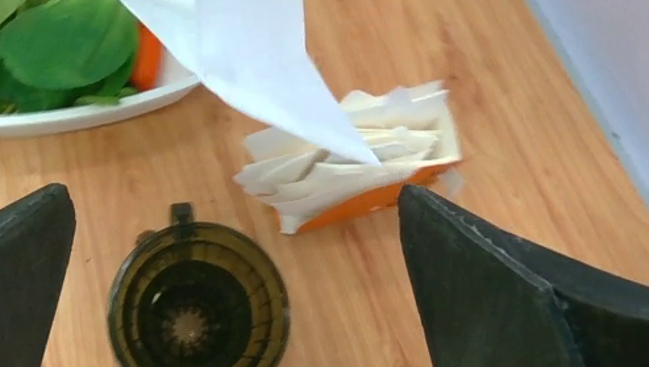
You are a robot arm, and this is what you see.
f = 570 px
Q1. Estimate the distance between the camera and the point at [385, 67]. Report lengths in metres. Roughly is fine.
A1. 0.64

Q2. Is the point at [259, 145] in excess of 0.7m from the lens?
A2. Nope

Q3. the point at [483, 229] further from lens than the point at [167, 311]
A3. Nope

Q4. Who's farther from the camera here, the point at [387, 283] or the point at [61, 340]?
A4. point at [387, 283]

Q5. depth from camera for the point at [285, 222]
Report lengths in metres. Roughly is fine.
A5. 0.53

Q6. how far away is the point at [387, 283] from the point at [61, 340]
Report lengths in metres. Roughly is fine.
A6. 0.29

